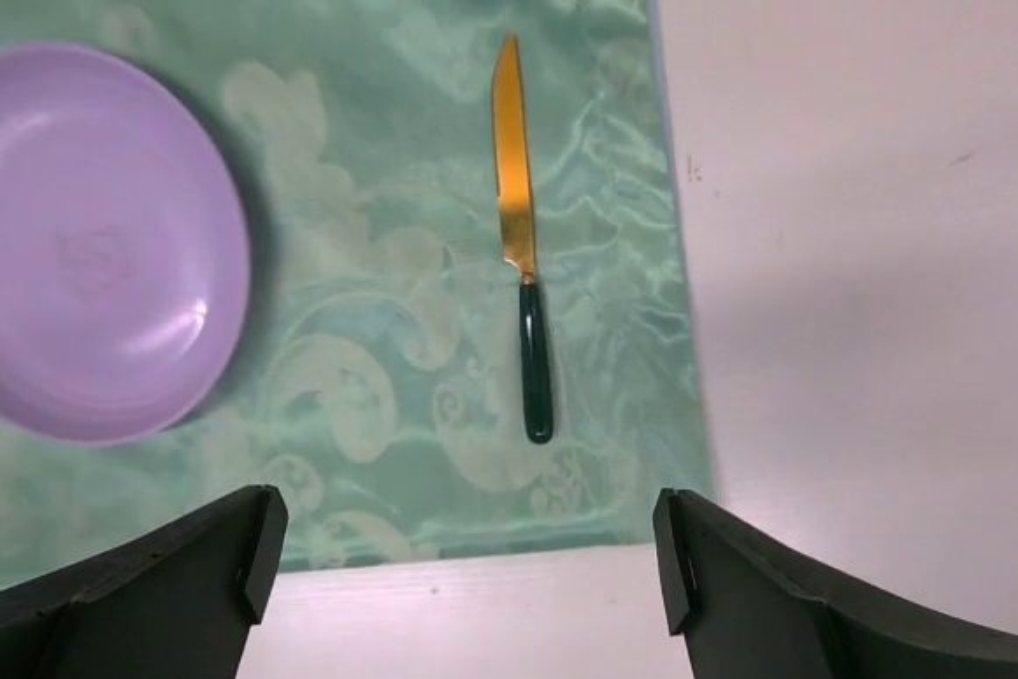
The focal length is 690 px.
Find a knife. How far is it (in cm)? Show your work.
Location: (509, 135)
Opposite edges: (501, 52), (540, 443)
Size in the image = √((540 − 501)² + (443 − 52)²) = 393 px
Actual size ≈ 19.0 cm
Distance = focal length × actual size ÷ size in the image = 690 × 19.0 ÷ 393 = 33.4 cm
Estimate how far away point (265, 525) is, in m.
0.146
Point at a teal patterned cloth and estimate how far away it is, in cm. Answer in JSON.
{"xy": [365, 399], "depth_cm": 36.6}
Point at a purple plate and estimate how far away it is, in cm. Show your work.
Location: (81, 232)
Opposite edges: (82, 48), (82, 443)
Size in the image = 443 − 48 = 395 px
Actual size ≈ 19.8 cm
Distance = focal length × actual size ÷ size in the image = 690 × 19.8 ÷ 395 = 34.6 cm
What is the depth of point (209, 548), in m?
0.120
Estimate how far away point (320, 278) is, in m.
0.354
